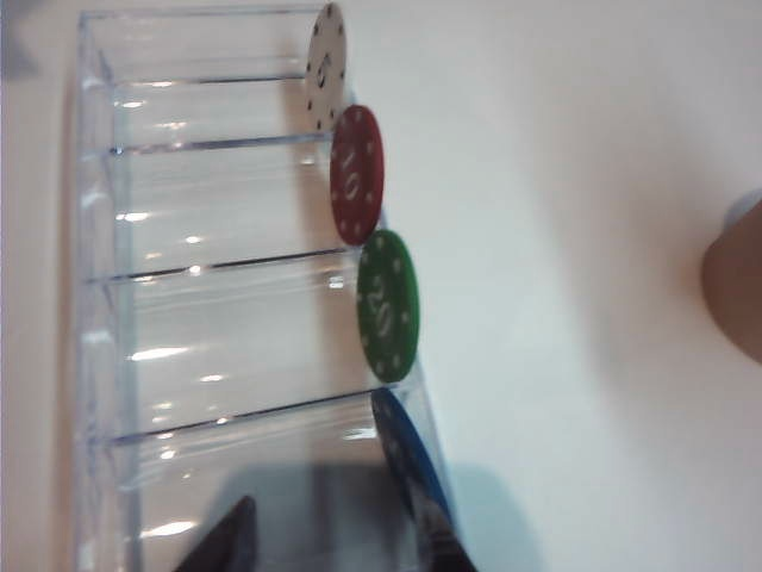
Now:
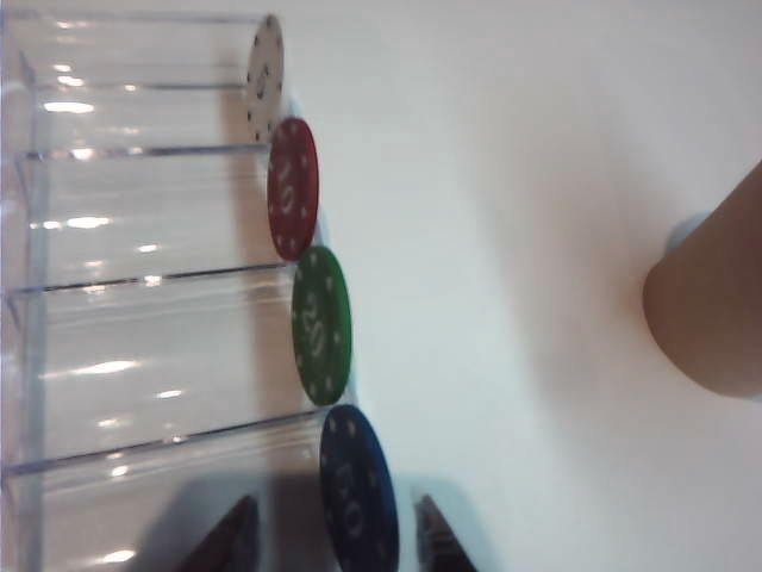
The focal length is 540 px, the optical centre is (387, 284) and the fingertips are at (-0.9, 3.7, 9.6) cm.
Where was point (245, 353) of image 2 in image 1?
[314, 334]
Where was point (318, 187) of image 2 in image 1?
[383, 173]
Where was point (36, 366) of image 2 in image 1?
[128, 347]
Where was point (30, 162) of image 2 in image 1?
[113, 157]
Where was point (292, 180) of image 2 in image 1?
[356, 167]
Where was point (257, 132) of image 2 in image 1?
[319, 121]
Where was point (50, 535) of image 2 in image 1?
[147, 502]
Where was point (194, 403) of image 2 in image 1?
[269, 381]
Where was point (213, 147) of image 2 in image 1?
[277, 137]
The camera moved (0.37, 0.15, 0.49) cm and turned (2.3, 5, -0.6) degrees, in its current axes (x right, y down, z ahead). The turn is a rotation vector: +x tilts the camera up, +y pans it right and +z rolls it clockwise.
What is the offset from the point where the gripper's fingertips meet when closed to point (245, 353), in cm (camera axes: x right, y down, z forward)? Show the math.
In image 1: (314, 334)
Lens distortion: small
With the camera's turn undone = (314, 334) rotated by (-2.3, -5, 0.6) degrees = (264, 356)
Disparity in x = 264 - 245 = 19 px
Pixels from centre = 264 - 387 = -123 px
Depth = (focal length * move right - pixels from centre * move ahead) / disparity = (540 * 0.37 - (-123) * 0.49) / 19 = (199.8 - (-60.27)) / 19 = 260.07 / 19 = 13.7 cm
Right of the camera = (x - centre x) * depth / focal length = (245 - 387) * 13.7 / 540 = -3.6 cm
Down from the camera = (y - centre y) * depth / focal length = (353 - 284) * 13.7 / 540 = 1.8 cm
From the fingertips = (right, down, depth) - fingertips = (-3.6, 1.8, 13.7) - (-0.9, 3.7, 9.6) = (-2.7, -1.9, 4.1) cm
Would closing now pinch that exact spot? no
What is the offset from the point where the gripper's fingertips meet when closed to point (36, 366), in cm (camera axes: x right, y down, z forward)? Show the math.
In image 1: (128, 347)
Lens distortion: small
With the camera's turn undone = (128, 347) rotated by (-2.3, -5, 0.6) degrees = (65, 370)
Disparity in x = 65 - 36 = 29 px
Pixels from centre = 65 - 387 = -322 px
Depth = (focal length * move right - pixels from centre * move ahead) / disparity = (540 * 0.37 - (-322) * 0.49) / 29 = (199.8 - (-157.78)) / 29 = 357.58 / 29 = 12.3 cm
Right of the camera = (x - centre x) * depth / focal length = (36 - 387) * 12.3 / 540 = -8.0 cm
Down from the camera = (y - centre y) * depth / focal length = (366 - 284) * 12.3 / 540 = 1.9 cm
From the fingertips = (right, down, depth) - fingertips = (-8.0, 1.9, 12.3) - (-0.9, 3.7, 9.6) = (-7.1, -1.8, 2.7) cm
Would closing now pinch that exact spot? no
